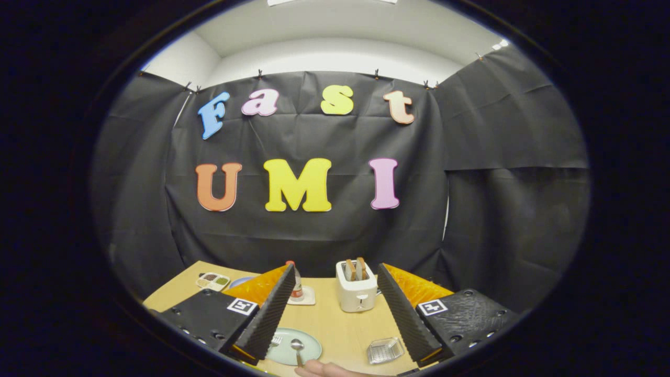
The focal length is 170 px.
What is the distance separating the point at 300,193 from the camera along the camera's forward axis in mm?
841

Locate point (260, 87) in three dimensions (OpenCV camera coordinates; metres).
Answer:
(-0.537, -0.812, 0.821)

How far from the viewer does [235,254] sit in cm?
76.8

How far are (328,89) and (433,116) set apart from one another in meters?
0.71

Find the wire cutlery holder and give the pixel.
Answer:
[384,350]

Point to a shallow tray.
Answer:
(213, 281)

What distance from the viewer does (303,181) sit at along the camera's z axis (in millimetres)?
845

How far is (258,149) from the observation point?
0.82 meters

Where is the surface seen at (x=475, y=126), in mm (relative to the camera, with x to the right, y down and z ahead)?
(705, -392, 591)

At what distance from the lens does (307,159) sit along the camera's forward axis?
85.0cm

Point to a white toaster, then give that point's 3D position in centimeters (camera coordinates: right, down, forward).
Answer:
[356,293], at (5.1, 36.4, 43.5)

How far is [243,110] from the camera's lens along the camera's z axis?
2.647 ft

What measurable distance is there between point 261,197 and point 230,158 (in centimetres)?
32.9

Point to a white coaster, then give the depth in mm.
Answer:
(305,297), 546 mm

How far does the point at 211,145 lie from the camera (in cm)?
77.1

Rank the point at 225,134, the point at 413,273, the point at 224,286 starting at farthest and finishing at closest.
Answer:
1. the point at 413,273
2. the point at 225,134
3. the point at 224,286

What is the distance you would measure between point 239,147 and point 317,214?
2.034 ft

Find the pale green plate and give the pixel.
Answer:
[309, 350]

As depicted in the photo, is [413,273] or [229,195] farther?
[413,273]

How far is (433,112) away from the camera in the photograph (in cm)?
87.6

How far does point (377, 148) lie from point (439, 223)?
629 mm

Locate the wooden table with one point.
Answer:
[335,324]

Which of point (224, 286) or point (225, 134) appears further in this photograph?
point (225, 134)
